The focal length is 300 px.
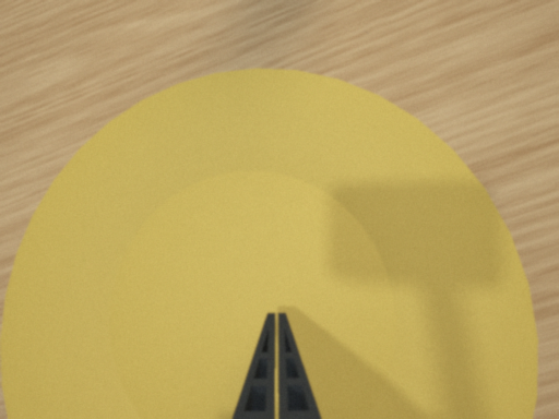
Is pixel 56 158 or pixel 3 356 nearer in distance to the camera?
pixel 3 356

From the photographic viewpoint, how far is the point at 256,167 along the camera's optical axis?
16.5 centimetres

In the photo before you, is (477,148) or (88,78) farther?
(88,78)

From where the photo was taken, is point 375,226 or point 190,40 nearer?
point 375,226

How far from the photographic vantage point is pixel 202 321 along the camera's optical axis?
0.156 metres

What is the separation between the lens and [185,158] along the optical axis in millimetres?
167

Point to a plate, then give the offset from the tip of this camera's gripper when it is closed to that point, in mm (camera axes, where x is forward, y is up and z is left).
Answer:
[253,237], offset (21, 38, 12)

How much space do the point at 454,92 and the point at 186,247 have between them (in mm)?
167

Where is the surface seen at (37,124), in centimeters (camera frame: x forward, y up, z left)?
(19.4, 5.5, 15.6)

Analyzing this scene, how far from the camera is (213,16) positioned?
190 millimetres

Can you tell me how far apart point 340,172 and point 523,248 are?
0.095m

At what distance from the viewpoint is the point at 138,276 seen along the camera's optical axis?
16.4 cm

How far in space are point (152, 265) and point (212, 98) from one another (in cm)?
9.8

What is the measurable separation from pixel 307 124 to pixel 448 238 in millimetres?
88

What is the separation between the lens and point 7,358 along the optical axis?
0.156 metres

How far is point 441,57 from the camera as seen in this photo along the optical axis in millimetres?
166

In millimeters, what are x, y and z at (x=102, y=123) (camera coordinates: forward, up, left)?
(188, 54, 111)

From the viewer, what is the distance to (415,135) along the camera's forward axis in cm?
14.7
